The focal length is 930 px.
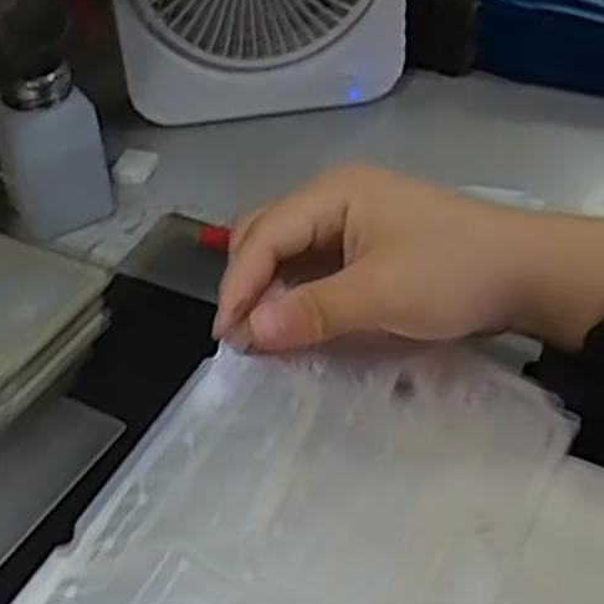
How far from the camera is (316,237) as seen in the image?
0.361 metres

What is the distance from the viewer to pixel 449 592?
0.318 m

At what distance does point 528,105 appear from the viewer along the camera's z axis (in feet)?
2.159

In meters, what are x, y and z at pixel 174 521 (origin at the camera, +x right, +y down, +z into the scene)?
(-0.043, 0.073, 0.311)

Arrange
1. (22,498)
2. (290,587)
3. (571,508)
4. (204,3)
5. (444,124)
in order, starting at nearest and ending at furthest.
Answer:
(290,587), (571,508), (22,498), (204,3), (444,124)

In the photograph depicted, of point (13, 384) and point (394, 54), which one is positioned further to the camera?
point (394, 54)

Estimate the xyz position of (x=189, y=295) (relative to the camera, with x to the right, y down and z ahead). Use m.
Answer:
(-0.062, -0.004, 0.507)

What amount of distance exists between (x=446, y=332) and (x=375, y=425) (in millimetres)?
45

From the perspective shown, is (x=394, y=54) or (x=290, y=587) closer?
(x=290, y=587)

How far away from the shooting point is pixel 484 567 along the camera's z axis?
0.325 meters

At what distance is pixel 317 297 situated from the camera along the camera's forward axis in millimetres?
354

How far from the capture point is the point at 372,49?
625mm

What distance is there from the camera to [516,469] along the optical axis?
35.5cm

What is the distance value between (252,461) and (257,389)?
0.095ft

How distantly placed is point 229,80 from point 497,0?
20.2cm

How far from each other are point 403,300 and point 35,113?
0.267 metres

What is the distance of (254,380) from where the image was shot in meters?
0.350

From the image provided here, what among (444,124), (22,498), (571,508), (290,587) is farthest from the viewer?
(444,124)

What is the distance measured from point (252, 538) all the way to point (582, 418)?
0.144 m

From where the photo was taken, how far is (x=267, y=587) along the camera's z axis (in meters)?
0.307

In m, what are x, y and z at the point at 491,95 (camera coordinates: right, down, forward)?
(0.134, -0.147, 0.662)

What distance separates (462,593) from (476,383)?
0.090 metres

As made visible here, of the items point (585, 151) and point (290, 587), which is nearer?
point (290, 587)
